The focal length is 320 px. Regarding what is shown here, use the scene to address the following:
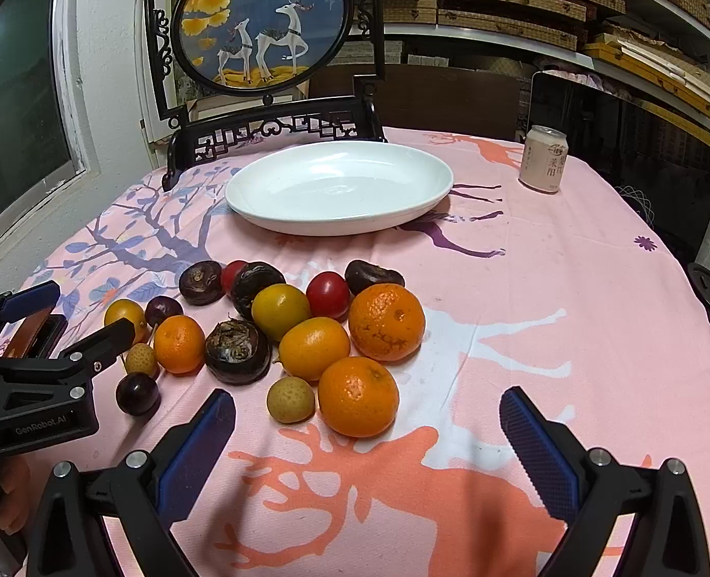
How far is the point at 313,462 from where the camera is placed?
141 millimetres

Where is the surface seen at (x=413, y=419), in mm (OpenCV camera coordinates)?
(31, 70, 156)

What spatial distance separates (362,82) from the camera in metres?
0.46

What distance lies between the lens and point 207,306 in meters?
0.23

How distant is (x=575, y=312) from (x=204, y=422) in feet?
0.82

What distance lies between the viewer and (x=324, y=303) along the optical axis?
0.20 metres

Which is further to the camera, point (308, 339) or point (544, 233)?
point (544, 233)

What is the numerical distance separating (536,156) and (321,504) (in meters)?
0.45

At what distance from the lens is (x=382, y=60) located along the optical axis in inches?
17.33

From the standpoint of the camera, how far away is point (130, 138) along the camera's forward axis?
3.374ft

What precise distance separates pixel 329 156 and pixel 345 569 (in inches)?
17.97

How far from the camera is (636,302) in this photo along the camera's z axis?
0.658 feet

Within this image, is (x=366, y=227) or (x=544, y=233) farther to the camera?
(x=544, y=233)

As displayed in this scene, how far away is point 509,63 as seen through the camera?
0.87 m

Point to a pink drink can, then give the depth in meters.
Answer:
(544, 158), 0.349 meters

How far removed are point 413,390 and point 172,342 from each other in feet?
0.49

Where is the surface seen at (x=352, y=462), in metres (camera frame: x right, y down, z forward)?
(-0.002, 0.086, 0.140)

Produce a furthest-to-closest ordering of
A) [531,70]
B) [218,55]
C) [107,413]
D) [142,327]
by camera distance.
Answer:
[531,70], [218,55], [142,327], [107,413]
